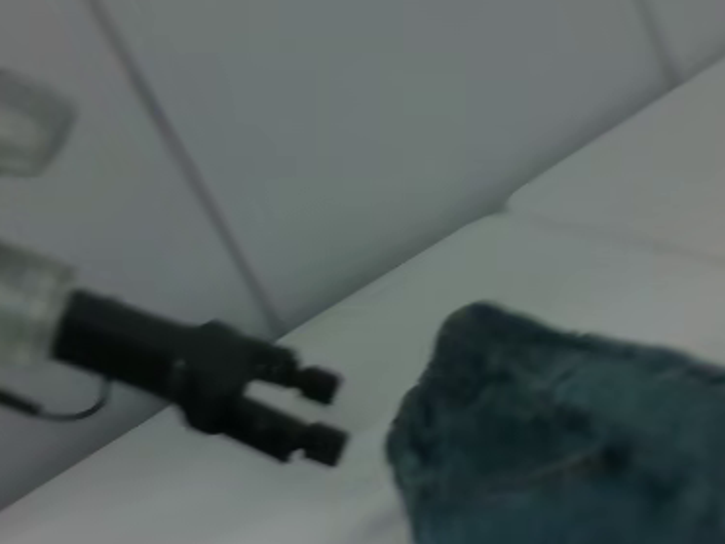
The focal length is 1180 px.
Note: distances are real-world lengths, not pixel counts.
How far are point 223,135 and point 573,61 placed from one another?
0.974 feet

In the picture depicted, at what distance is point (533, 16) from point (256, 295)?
306 millimetres

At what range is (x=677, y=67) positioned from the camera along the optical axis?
39.19 inches

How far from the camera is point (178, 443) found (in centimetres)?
82.1

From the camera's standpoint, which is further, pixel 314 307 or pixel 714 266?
pixel 314 307

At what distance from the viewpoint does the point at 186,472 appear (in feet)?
2.53

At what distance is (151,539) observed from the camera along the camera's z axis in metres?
0.71

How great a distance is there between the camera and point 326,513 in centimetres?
64.9

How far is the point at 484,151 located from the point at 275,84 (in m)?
0.19

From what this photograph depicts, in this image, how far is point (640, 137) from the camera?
0.95 metres

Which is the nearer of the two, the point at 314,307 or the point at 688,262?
the point at 688,262

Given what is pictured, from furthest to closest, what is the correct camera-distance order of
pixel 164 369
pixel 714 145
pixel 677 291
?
pixel 714 145 → pixel 677 291 → pixel 164 369

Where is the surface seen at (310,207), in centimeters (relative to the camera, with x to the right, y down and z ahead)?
(-3.9, -4.9, 89.6)

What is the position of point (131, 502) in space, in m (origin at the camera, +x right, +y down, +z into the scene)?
(-0.152, 0.151, 0.769)

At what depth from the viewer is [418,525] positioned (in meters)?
0.56

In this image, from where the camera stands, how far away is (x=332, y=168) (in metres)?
0.89

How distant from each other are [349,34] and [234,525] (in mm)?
381

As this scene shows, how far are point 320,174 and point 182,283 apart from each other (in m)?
0.13

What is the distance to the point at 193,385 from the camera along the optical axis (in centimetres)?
56.7

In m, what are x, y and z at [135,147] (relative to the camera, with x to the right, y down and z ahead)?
(-0.161, -0.089, 0.827)

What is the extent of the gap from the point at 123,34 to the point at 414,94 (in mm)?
229

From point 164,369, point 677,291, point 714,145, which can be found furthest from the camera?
point 714,145

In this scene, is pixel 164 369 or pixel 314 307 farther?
pixel 314 307
